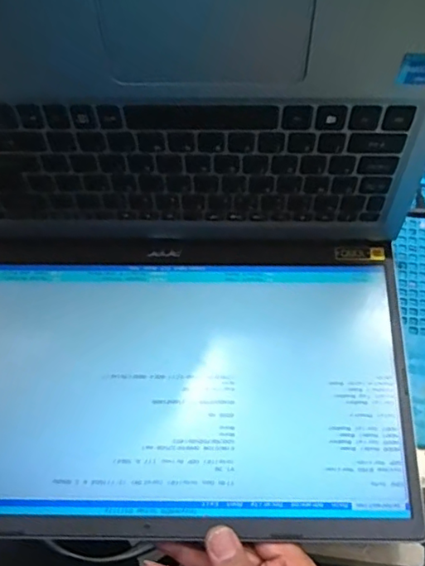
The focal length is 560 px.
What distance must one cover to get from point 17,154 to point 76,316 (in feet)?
0.389

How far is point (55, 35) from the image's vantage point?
0.337 metres

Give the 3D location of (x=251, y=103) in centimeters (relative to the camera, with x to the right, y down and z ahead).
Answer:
(2.3, -10.2, 34.8)

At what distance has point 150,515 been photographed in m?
0.351

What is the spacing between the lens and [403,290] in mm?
440

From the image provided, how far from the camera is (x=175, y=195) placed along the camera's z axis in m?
0.411

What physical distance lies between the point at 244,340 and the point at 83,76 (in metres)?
0.199

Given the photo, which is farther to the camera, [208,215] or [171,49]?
[208,215]

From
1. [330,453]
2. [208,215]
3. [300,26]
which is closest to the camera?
[300,26]

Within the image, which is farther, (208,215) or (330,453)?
(208,215)

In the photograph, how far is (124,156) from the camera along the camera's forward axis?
0.384m

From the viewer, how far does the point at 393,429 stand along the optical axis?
375 millimetres

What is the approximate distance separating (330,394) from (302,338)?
0.046m

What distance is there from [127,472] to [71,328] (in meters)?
0.118

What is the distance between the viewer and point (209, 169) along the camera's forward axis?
390 mm

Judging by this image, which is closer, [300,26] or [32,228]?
[300,26]

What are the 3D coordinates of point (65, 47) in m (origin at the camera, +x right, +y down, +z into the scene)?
(-0.082, -0.128, 0.338)

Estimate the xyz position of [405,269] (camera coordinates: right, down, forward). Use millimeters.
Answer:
(154, -8, 449)

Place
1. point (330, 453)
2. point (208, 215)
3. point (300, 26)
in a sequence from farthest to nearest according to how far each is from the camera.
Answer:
point (208, 215) → point (330, 453) → point (300, 26)

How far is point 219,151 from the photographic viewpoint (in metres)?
0.378

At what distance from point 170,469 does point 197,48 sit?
0.258 meters

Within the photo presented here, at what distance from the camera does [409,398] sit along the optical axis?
1.274 ft

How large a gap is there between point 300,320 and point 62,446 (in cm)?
19.4
